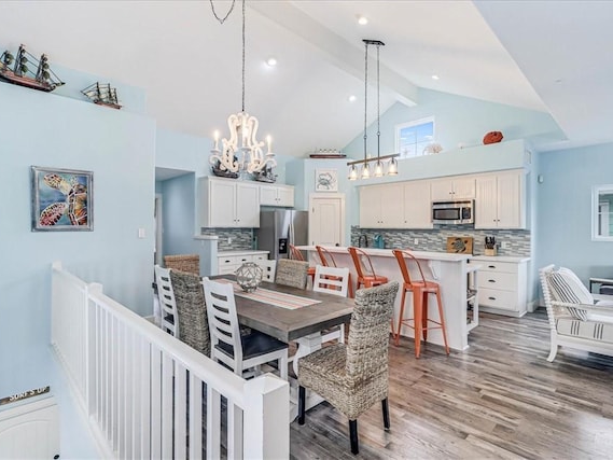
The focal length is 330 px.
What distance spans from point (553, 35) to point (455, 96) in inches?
164

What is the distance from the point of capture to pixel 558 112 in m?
3.59

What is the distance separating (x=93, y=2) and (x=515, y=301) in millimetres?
6416

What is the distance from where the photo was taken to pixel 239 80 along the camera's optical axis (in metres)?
5.20

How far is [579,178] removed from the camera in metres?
5.15

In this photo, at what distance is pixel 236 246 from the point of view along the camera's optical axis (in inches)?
259

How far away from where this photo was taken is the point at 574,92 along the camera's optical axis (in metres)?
3.01

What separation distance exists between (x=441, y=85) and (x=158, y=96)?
448 centimetres

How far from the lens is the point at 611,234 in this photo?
4.92 meters

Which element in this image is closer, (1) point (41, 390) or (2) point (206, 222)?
(1) point (41, 390)

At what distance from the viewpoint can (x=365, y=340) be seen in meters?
1.95

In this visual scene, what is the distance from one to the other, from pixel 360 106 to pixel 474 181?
8.92 ft

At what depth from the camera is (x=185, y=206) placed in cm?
623

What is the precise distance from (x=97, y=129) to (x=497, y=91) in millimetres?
5241

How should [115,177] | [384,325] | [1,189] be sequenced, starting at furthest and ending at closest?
[115,177]
[1,189]
[384,325]

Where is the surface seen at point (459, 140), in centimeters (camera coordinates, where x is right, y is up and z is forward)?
(278, 162, 596)

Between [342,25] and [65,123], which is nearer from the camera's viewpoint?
[65,123]

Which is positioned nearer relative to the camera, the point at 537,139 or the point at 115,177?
the point at 115,177

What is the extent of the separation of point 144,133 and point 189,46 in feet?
4.48

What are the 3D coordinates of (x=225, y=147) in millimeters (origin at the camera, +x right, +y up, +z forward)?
(-794, 817, 3272)

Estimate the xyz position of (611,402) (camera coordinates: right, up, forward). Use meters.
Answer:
(2.34, -1.32, 2.50)

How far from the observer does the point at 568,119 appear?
378 cm

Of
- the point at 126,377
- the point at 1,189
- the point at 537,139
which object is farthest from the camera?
the point at 537,139
